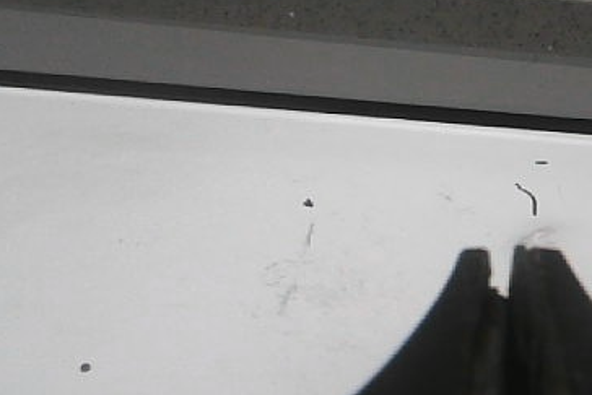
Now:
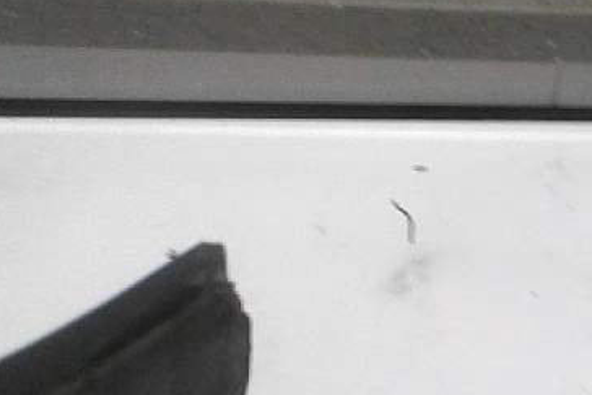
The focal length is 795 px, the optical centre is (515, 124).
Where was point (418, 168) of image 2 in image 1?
[539, 162]
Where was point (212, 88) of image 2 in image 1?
[344, 81]
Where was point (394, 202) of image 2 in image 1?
[517, 184]
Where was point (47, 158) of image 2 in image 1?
[187, 125]
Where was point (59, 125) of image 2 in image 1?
[199, 105]
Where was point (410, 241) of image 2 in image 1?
[535, 214]
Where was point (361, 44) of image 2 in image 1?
[492, 39]
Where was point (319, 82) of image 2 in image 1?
[446, 80]
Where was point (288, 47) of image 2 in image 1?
[423, 38]
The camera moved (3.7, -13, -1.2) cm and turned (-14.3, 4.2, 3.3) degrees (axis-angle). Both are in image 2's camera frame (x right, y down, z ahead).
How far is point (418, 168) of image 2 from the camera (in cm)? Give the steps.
Same point in image 1: (539, 162)
Lens distortion: small
Without the rotation = (539, 162) rotated by (14.3, -4.2, -3.3) degrees = (477, -38)
Shift in y = -38 - 168 = -206 px
Pixels from centre = -38 - 124 = -162 px
Depth = (focal length × move down - pixels from centre × move ahead) / shift = (795 × (-13) - (-162) × (-1.2)) / (-206) = (-10335 - 194.4) / (-206) = -10529.4 / (-206) = 51.1 cm
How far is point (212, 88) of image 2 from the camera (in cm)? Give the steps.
Same point in image 1: (344, 81)
Lens distortion: small
Without the rotation = (344, 81) rotated by (14.3, -4.2, -3.3) degrees = (264, -115)
Shift in y = -115 - 88 = -203 px
Pixels from centre = -115 - 124 = -239 px
Depth = (focal length × move down - pixels from centre × move ahead) / shift = (795 × (-13) - (-239) × (-1.2)) / (-203) = (-10335 - 286.8) / (-203) = -10621.8 / (-203) = 52.3 cm
